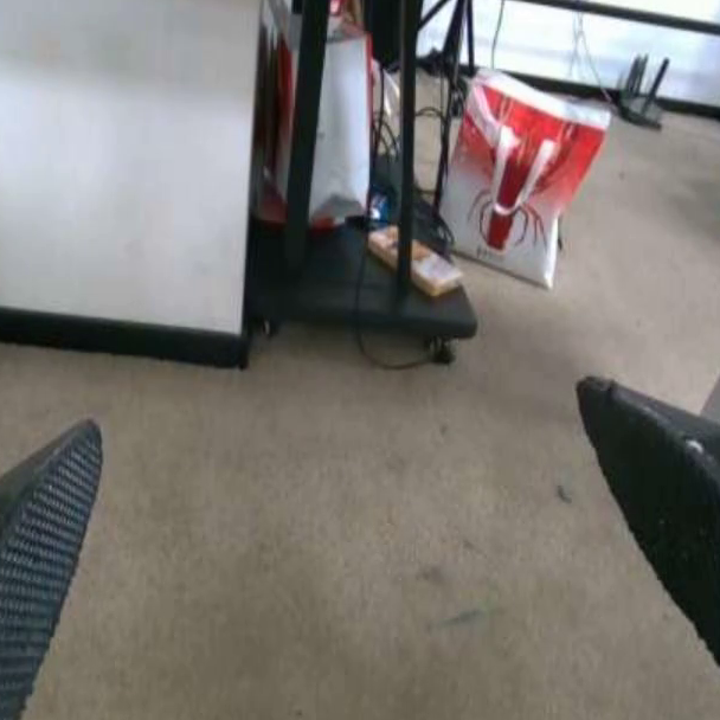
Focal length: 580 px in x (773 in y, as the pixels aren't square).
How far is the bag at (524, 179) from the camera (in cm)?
118.8
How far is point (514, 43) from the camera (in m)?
2.65
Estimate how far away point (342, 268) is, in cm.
106.2
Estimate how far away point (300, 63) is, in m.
0.86
